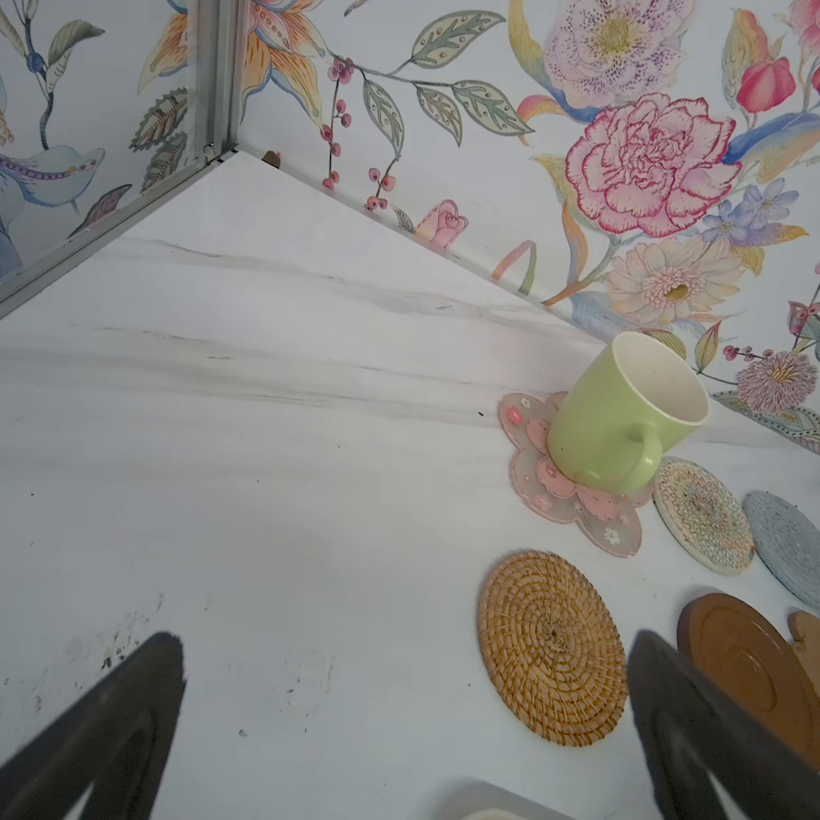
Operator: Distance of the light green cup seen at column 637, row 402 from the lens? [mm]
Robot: 308 mm.
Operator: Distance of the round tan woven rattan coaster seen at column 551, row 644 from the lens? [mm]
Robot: 292 mm.
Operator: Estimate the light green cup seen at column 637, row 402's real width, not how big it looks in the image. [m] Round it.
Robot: Close to 0.08 m.
